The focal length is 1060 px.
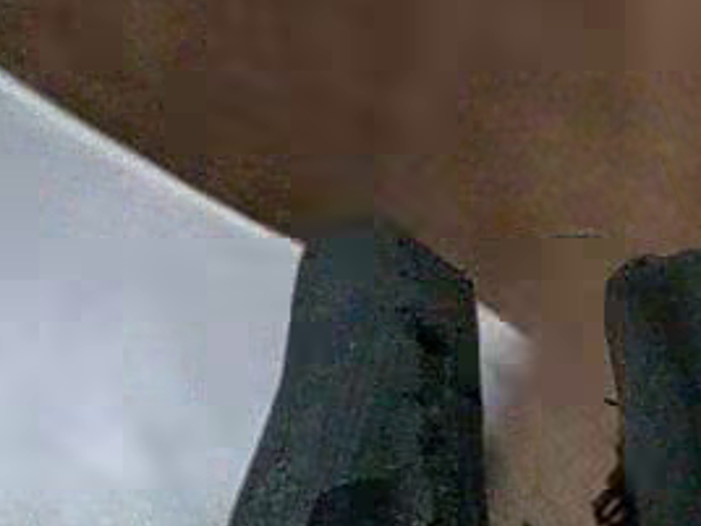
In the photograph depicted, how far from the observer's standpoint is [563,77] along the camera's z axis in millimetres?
446

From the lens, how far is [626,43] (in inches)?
16.56

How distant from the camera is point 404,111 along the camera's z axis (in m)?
0.54

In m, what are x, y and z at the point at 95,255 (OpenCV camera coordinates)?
(-0.086, -0.003, 0.376)

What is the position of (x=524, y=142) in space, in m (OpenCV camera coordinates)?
(0.078, -0.053, 0.465)

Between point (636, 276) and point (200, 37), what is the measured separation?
0.54m

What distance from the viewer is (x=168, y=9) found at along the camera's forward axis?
61.0cm

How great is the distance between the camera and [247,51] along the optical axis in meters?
0.59

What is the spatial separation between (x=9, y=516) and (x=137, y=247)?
0.10m

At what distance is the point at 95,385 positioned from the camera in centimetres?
36.6

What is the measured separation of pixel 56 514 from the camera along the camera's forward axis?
1.197ft

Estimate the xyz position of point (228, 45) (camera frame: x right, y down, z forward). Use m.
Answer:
(-0.067, -0.122, 0.599)

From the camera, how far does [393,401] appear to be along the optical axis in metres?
0.07

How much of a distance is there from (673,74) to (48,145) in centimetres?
23.5

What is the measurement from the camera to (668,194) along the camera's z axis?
384 mm

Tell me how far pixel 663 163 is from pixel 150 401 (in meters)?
0.20
